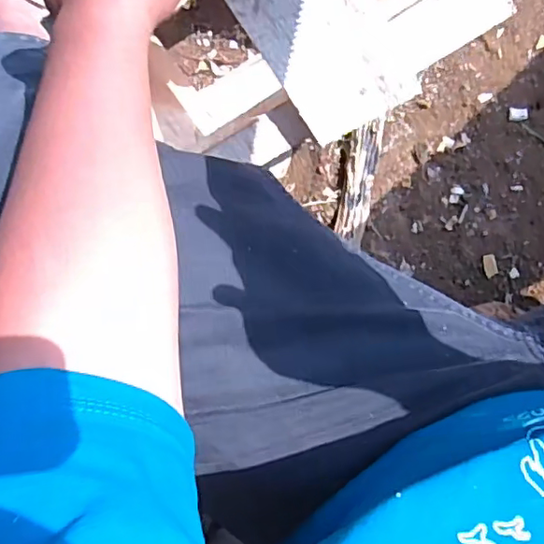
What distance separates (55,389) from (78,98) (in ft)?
0.498

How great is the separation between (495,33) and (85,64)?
481 millimetres

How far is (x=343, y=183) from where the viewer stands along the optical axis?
2.127 ft

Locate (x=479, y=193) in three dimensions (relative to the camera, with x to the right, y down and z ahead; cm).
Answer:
(22.4, -8.5, 60.9)

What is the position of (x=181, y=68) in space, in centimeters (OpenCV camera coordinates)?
(-11.2, -25.8, 73.9)

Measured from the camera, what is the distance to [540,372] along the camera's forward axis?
349 millimetres

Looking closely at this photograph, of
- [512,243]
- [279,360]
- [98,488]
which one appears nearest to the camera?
[98,488]

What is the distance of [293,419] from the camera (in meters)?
0.358

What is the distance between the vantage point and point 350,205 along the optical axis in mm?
629

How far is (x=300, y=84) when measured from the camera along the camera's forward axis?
0.426 metres

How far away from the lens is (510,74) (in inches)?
23.86

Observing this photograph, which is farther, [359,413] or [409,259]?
[409,259]

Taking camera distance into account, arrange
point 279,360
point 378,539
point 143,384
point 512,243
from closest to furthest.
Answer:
point 378,539 → point 143,384 → point 279,360 → point 512,243

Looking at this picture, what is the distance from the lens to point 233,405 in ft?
1.179

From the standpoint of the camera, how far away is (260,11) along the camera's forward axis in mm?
397

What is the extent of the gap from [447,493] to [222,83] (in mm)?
564

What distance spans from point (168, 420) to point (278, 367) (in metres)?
0.117

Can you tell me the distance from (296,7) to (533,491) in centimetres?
32.9

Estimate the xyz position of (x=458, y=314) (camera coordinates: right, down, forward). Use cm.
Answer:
(13.0, 2.9, 39.7)

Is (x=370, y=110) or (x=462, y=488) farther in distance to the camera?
(x=370, y=110)

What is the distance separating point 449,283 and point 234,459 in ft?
1.100

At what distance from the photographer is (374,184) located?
64.6cm

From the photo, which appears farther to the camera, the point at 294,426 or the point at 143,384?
the point at 294,426
